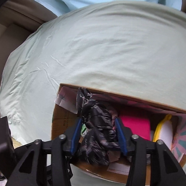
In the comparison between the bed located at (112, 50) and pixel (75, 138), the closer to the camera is pixel (75, 138).
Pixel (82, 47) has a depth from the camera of 0.314 meters.
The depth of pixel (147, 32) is 0.216 meters.
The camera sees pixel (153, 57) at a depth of 0.203 meters.
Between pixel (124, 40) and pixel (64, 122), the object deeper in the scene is pixel (124, 40).
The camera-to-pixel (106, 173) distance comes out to 0.126 meters.
